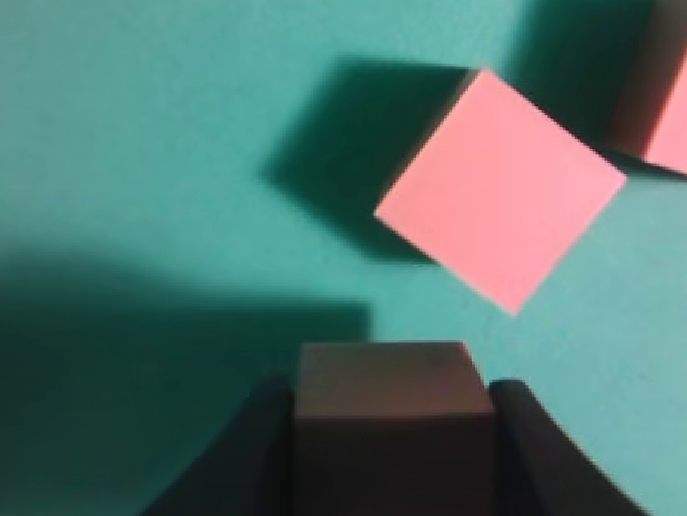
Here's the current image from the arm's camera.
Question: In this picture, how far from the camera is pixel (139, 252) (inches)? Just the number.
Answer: 6.3

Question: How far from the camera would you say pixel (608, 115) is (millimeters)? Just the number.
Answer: 144

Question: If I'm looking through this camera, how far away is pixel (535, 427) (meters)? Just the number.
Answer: 0.099

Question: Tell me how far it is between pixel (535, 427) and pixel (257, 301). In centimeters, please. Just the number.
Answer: 7.7

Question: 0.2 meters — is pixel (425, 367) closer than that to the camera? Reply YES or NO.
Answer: YES

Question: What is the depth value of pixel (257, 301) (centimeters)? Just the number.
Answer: 16.1

